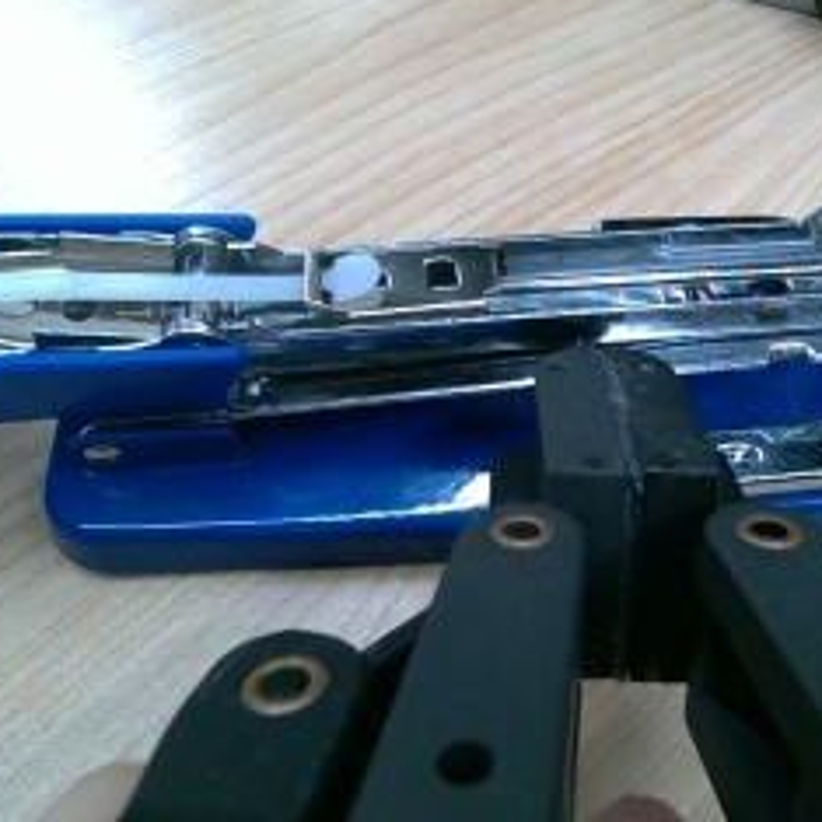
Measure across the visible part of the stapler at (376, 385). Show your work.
Real size ≈ 4.4 cm
Edge pixels: (372, 245), (382, 559)
Apparent size = √((382 − 372)² + (559 − 245)²) = 314 px
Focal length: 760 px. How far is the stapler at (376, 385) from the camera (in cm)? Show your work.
Distance = focal length × real size ÷ apparent size = 760 × 4.4 ÷ 314 = 10.6 cm
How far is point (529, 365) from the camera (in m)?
0.106
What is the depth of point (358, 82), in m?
0.177
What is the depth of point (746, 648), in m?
0.062
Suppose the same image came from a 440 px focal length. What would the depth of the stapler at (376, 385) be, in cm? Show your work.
Distance = focal length × real size ÷ apparent size = 440 × 4.4 ÷ 314 = 6.2 cm
